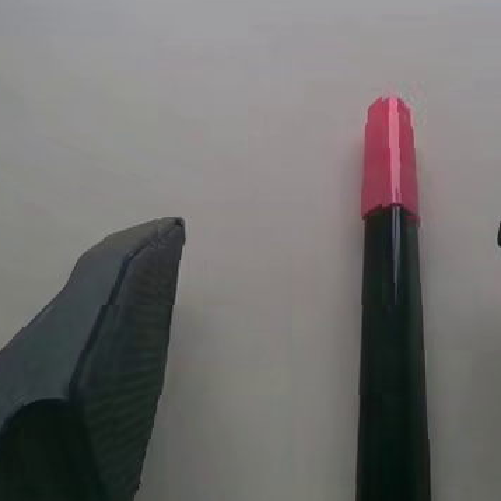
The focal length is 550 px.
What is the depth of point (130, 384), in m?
0.070
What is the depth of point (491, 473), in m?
0.090
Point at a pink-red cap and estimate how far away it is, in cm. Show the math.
Location: (386, 158)
Edges: (364, 157), (414, 157)
Size in the image = 414 - 364 = 50 px
Actual size: about 1.1 cm
Depth = focal length * actual size / size in the image = 550 * 1.1 / 50 = 12.1 cm
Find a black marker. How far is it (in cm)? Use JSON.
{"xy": [389, 391], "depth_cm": 9.1}
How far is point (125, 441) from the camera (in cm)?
6.8
